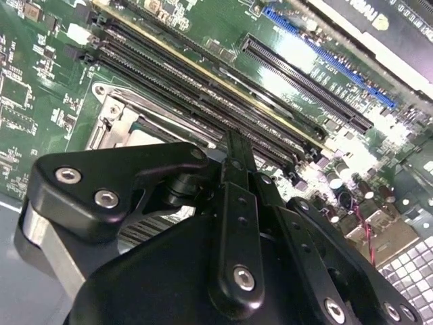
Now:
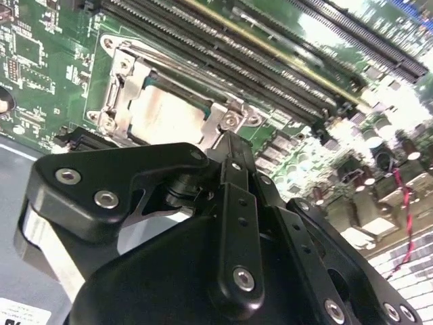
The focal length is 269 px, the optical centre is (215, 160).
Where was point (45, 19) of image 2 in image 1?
[39, 66]
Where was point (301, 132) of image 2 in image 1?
[274, 174]
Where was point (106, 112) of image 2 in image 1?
hidden
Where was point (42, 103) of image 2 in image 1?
[19, 144]
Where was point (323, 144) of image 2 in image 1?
[294, 185]
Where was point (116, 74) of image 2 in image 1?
[104, 118]
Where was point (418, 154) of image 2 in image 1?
[372, 193]
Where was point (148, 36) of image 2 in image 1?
[139, 86]
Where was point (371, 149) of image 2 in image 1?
[334, 190]
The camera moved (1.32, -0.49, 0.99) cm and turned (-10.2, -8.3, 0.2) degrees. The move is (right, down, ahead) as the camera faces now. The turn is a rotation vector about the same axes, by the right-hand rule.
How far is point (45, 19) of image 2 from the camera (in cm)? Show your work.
Same point in image 1: (39, 66)
Lens distortion: small
With the camera's turn undone = (39, 66) rotated by (10.2, 8.3, -0.2) degrees = (79, 19)
Parallax in x = 79 − 45 = 34 px
Pixels from centre = 79 − 215 = -136 px
Depth = (focal length × move right − pixels from centre × move ahead) ÷ parallax = (269 × 1.32 − (-136) × 0.99) ÷ 34 = (355.08 − (-134.64)) ÷ 34 = 489.72 ÷ 34 = 14.4 cm
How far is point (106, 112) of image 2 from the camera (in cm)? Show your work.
Same point in image 1: hidden, so can't triangulate
Depth ≈ 17.6 cm
